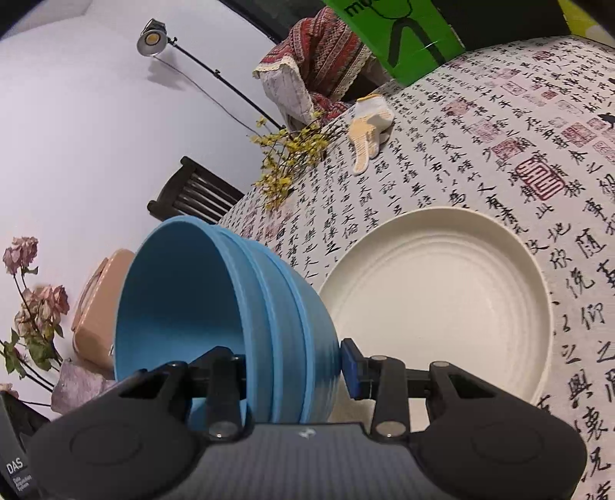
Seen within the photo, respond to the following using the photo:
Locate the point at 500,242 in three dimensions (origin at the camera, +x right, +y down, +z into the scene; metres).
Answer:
(0.133, -0.024, 0.165)

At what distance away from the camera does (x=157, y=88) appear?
1.284 meters

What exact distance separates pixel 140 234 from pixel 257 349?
1.033 metres

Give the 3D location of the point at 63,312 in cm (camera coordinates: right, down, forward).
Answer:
(-48.1, 6.7, 40.4)

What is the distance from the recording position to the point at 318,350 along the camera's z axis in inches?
4.20

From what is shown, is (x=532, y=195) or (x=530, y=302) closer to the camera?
(x=530, y=302)

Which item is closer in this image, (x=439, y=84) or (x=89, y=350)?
(x=439, y=84)

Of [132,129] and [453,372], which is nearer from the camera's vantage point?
[453,372]

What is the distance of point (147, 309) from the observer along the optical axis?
0.559 ft

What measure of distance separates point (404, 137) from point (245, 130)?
5.799 ft

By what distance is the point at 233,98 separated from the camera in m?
1.522

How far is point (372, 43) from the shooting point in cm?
41.1

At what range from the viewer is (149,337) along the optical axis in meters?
0.171

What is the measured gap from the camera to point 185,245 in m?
0.156

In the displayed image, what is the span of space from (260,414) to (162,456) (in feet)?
0.139

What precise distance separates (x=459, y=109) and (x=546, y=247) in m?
0.274

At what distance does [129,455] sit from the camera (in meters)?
0.040
